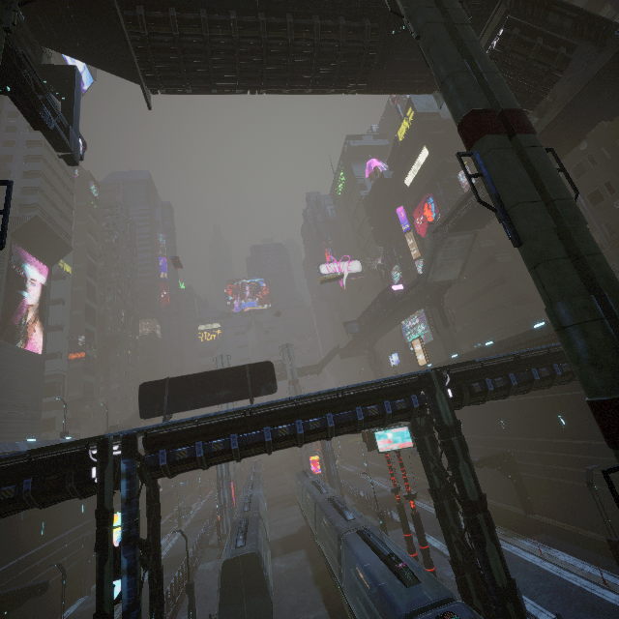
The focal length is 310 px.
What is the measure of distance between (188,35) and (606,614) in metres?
32.7

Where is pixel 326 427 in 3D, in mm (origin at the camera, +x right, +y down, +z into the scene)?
(730, 5108, 13344)

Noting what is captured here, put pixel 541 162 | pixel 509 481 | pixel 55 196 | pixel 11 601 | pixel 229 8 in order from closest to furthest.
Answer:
pixel 541 162 → pixel 229 8 → pixel 11 601 → pixel 509 481 → pixel 55 196

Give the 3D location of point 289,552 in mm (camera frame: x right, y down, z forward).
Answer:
(-2000, 24536, 31219)

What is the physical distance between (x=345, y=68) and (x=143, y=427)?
19592 millimetres

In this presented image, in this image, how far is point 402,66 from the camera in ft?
59.7

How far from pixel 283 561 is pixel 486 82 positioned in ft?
125

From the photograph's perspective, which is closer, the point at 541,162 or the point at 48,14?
the point at 541,162

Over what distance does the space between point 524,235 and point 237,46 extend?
49.3 feet

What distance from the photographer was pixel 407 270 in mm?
62312

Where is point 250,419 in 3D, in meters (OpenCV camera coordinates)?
(-2.42, 4.46, 12.58)

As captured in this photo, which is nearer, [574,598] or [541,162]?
[541,162]

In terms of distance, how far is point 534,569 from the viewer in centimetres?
1861

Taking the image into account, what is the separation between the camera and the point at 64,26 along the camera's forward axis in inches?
594

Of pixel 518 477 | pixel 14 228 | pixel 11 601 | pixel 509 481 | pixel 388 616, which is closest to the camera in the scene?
pixel 388 616

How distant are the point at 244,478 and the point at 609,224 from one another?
8192cm

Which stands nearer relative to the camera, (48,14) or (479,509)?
(479,509)

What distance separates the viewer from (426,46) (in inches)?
449

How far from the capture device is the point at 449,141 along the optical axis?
48.7 m

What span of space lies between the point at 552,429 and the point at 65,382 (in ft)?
263

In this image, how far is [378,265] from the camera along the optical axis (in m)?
68.9

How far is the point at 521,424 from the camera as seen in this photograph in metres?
25.8

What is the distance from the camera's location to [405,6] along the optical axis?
39.4 ft
